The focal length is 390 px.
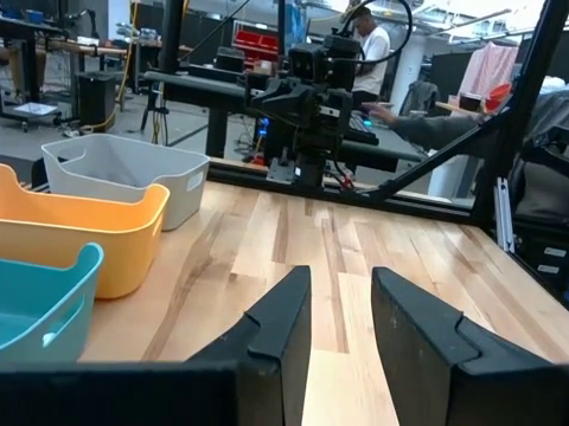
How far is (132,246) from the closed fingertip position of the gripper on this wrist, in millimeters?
286

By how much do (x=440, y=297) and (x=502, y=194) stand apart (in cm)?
34.9

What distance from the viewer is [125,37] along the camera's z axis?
4.421 metres

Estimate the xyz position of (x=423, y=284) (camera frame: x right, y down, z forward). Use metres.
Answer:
(0.185, 0.095, 0.498)

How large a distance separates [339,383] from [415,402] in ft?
0.872

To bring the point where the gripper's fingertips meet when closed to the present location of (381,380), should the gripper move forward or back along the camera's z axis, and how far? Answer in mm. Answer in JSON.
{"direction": "forward", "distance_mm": 217}

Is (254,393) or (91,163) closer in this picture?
(254,393)

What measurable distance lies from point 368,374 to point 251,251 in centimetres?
23.3

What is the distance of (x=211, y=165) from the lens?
2.612 feet

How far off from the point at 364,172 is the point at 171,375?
1088 mm

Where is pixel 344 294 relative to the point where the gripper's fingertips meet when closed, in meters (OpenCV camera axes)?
(0.054, 0.076, 0.341)

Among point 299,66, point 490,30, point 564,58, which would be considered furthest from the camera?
point 490,30

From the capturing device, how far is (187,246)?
498mm

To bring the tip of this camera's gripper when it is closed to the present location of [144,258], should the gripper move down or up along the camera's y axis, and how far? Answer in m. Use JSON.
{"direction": "down", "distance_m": 0.024}

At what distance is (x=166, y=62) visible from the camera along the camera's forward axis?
108.8 centimetres

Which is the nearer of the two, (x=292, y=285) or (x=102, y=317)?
(x=292, y=285)

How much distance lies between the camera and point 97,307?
36.3 centimetres

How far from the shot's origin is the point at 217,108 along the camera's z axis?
108.2 centimetres

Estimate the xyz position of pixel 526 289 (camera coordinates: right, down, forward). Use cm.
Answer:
(35.2, 11.1, 53.3)

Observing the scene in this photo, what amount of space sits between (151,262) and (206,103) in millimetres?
749

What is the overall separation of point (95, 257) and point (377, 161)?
34.43 inches

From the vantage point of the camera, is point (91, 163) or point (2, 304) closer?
point (2, 304)

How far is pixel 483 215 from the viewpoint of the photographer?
0.746 meters

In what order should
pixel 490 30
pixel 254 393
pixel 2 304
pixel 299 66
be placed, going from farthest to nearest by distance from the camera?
pixel 490 30 → pixel 299 66 → pixel 2 304 → pixel 254 393

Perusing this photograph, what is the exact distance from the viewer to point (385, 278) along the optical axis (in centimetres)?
9.5

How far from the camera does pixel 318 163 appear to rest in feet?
2.436

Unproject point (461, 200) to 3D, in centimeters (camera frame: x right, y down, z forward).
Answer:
(39.2, -2.8, 82.5)
